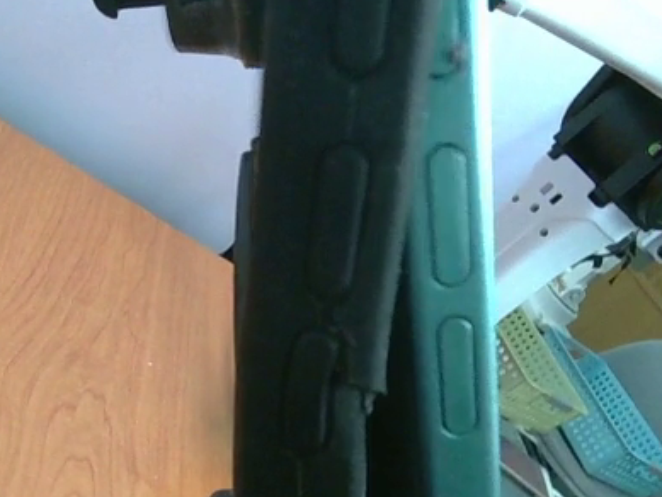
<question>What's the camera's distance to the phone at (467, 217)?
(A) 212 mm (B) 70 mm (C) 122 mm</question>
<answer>(B) 70 mm</answer>
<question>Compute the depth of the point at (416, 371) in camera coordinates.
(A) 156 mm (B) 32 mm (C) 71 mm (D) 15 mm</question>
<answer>(C) 71 mm</answer>
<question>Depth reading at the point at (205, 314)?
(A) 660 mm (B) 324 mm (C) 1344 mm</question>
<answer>(A) 660 mm</answer>
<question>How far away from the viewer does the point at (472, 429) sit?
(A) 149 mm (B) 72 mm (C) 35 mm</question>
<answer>(B) 72 mm</answer>
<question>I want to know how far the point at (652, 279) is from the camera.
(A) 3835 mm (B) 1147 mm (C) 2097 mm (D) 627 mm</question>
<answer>(A) 3835 mm</answer>
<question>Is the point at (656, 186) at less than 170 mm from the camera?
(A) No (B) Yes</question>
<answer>(A) No</answer>
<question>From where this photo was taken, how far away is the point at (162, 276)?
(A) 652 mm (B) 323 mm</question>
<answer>(A) 652 mm</answer>
